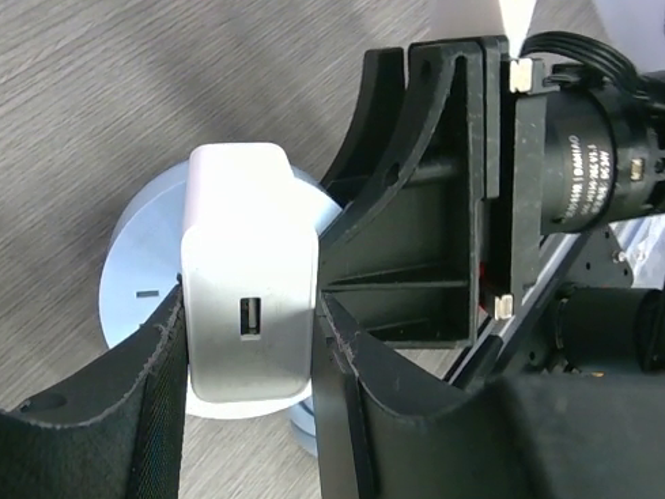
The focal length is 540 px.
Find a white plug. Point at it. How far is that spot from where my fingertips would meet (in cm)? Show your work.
Where the fingertips would meet: pixel (255, 303), depth ≈ 14.9 cm
White plug: pixel (249, 248), depth ≈ 11.9 cm
Forward = object depth − fingertip depth = 11.9 − 14.9 = -3.0 cm
Right of the fingertips ≈ -0.1 cm
Down from the fingertips ≈ -1.6 cm
Total distance = √(forward² + right² + down²) = √((-3.0)² + (-0.1)² + (-1.6)²) = 3.4 cm
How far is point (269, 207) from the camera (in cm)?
12.4
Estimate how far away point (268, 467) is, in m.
0.28
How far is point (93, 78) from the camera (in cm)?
24.5
